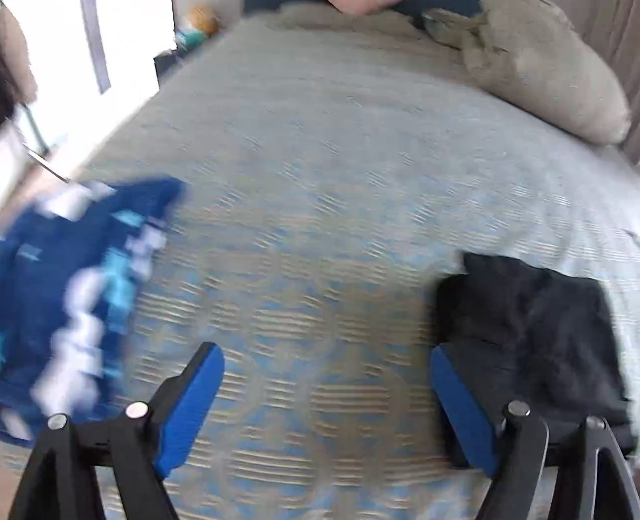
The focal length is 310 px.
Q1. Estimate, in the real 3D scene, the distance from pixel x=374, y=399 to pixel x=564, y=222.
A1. 458 millimeters

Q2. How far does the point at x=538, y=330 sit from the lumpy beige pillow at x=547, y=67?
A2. 849 millimeters

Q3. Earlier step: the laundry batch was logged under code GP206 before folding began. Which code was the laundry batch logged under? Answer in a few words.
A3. Code GP206

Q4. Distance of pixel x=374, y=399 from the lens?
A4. 237 millimeters

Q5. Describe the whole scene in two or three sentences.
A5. A bed with a grey, beige and blue patterned cover fills most of the view, with a beige pillow at the far right. A blue and white cloth lies on the left side and a black folded cloth on the right, each near a black gripper with blue pads. Bright light comes in at the upper left, and part of someone's bare skin shows at the top edge.

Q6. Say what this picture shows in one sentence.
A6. Two black grippers with blue pads reach over a patterned bed that has a dark blue and white cloth on the left and a folded black cloth on the right.

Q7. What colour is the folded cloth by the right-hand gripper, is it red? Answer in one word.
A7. Black

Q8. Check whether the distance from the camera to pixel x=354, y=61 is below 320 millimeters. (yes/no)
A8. No

